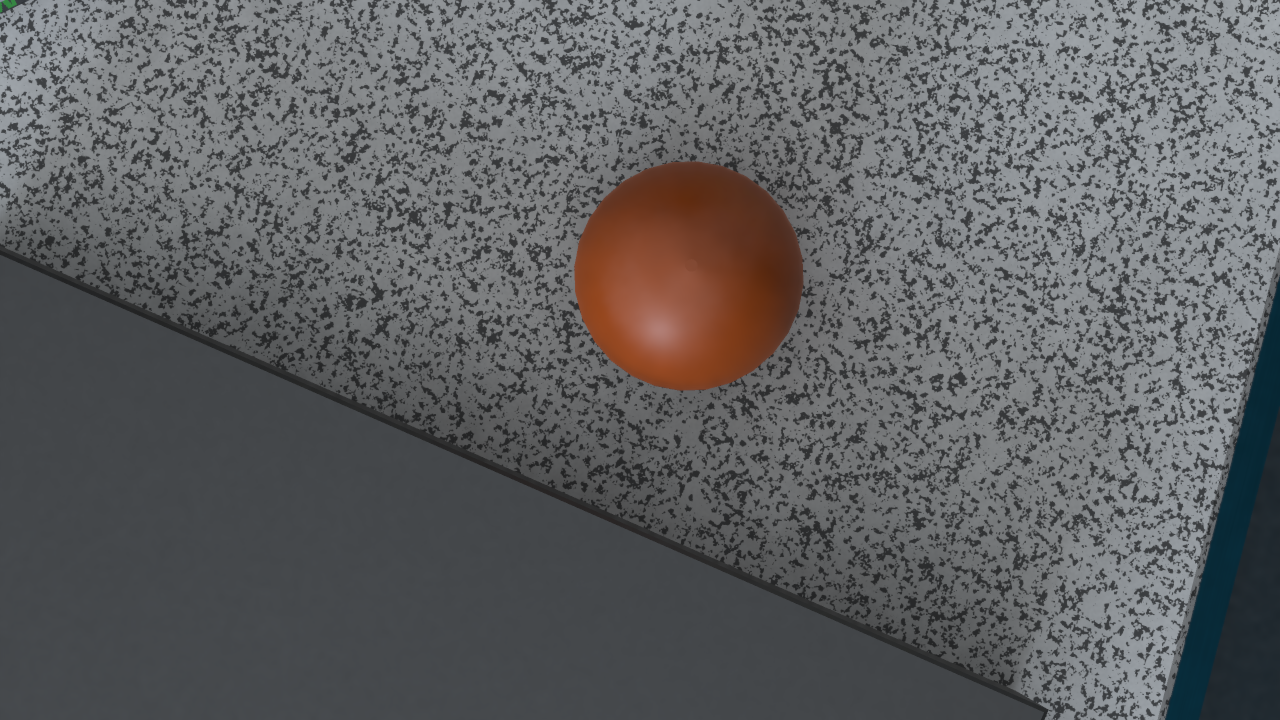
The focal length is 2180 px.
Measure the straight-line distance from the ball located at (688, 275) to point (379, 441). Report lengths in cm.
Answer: 7
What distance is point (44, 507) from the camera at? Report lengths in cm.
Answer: 42
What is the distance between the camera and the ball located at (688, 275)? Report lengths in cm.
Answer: 41
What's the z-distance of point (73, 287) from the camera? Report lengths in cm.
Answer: 42
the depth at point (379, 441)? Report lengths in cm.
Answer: 42
